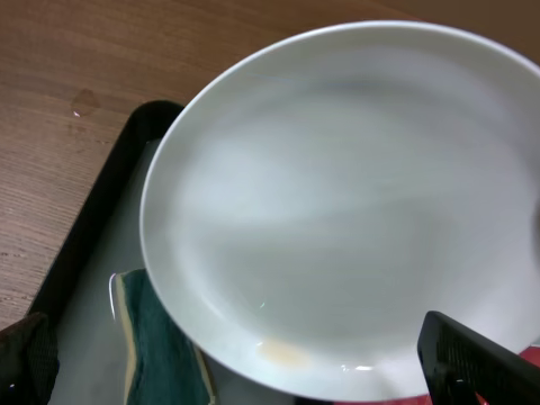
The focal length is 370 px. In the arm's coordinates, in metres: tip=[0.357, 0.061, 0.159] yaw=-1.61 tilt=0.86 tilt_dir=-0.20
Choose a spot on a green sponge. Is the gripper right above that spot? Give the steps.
Green sponge: pixel (165, 376)
Where the gripper would land: (200, 340)
Error right in the picture ≈ -0.014 m
Error up in the picture ≈ -0.020 m
Picture right, in the arm's axes = (cos(yaw), sin(yaw)) = (cos(-1.61), sin(-1.61)) = (-0.039, -0.999)
Picture up, in the arm's axes = (-sin(yaw), cos(yaw)) = (0.999, -0.039)
Move = error right * picture right + error up * picture up = -0.014 * (-0.039, -0.999) + (-0.020) * (0.999, -0.039) = (-0.019, 0.015) m
Goal = tip + move = (0.357, 0.061) + (-0.019, 0.015) = (0.338, 0.076) m
Distance to move = sqrt((-0.019)^2 + 0.015^2) = 0.024 m
Lined up (within 0.02 m)? 0.024 >= 0.02, so no
